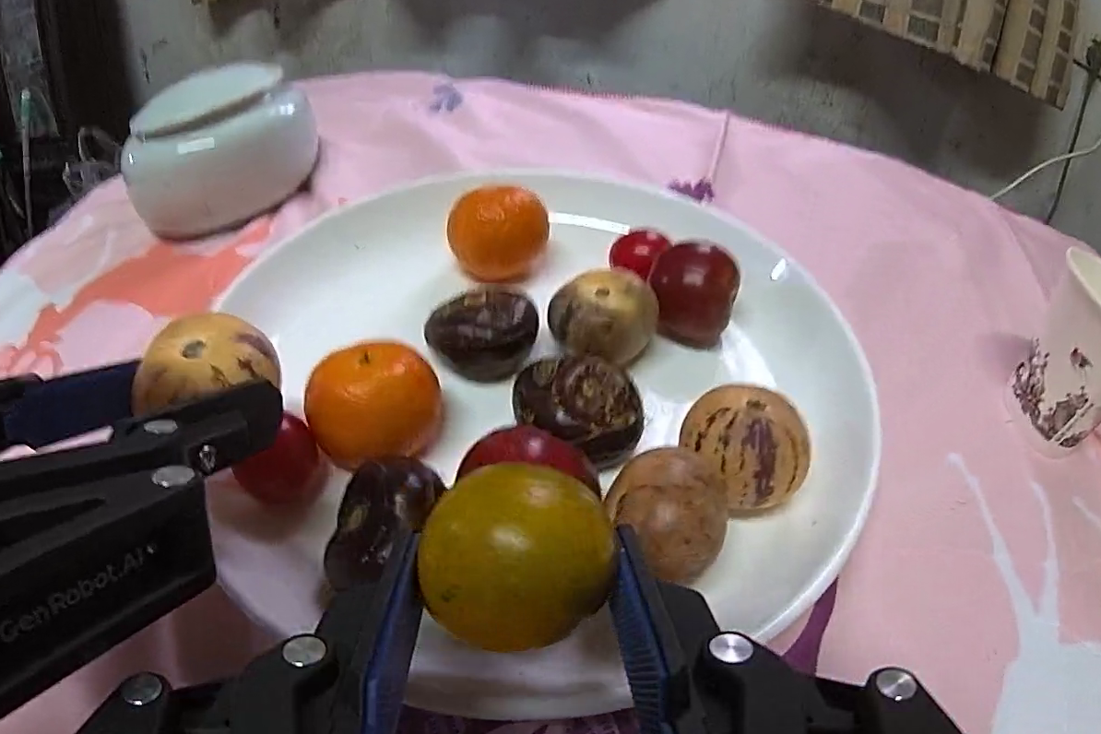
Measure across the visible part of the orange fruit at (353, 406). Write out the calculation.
True span: about 4.4 cm
Edges: (306, 417), (440, 387)
Apparent span = sqrt((440 - 306)^2 + (417 - 387)^2) = 137 px
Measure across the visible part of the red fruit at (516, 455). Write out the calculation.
True span: about 3.3 cm
Edges: (467, 451), (591, 463)
Apparent span = sqrt((591 - 467)^2 + (463 - 451)^2) = 125 px
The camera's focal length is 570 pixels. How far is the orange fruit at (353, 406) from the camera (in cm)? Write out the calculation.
Distance from the camera = focal length * true span / apparent span = 570 * 4.4 / 137 = 18.3 cm
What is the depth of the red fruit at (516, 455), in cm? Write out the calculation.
Distance from the camera = focal length * true span / apparent span = 570 * 3.3 / 125 = 15.0 cm
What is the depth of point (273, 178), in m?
0.307
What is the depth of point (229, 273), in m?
0.272
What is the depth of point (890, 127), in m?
0.688
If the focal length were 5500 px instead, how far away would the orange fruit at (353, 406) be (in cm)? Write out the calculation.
Distance from the camera = focal length * true span / apparent span = 5500 * 4.4 / 137 = 176.6 cm
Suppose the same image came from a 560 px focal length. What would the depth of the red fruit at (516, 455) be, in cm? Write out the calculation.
Distance from the camera = focal length * true span / apparent span = 560 * 3.3 / 125 = 14.8 cm
